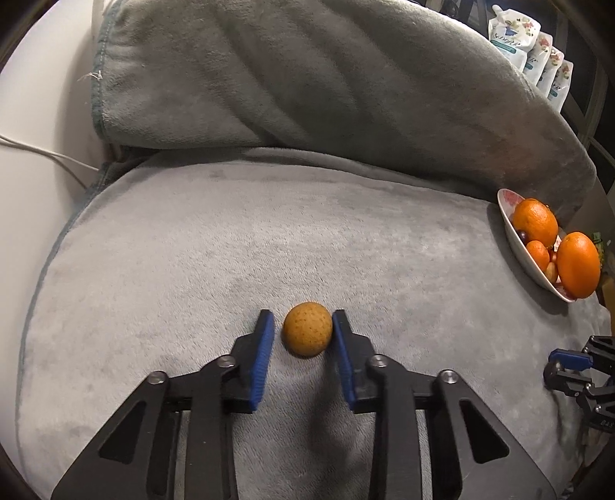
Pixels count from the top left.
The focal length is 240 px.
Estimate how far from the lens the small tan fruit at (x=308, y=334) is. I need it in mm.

105 mm

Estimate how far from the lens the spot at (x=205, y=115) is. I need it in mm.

172 mm

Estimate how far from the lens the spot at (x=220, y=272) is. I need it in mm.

136 mm

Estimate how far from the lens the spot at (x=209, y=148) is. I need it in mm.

199 mm

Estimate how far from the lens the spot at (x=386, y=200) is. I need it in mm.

203 mm

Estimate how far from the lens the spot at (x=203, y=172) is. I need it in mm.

194 mm

